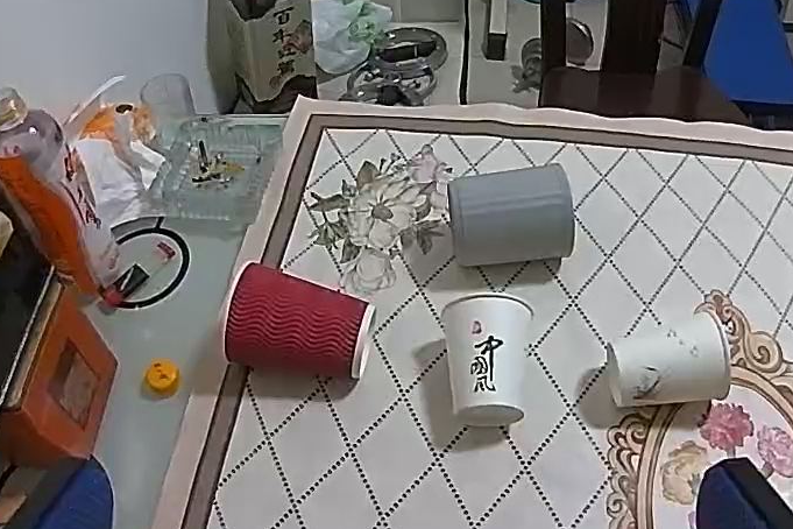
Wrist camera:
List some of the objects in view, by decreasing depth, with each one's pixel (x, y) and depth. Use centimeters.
gray cup: [519, 214], 60.8 cm
red paper cup: [276, 319], 55.1 cm
white paper cup: [488, 334], 54.2 cm
white paper cup: [687, 360], 51.8 cm

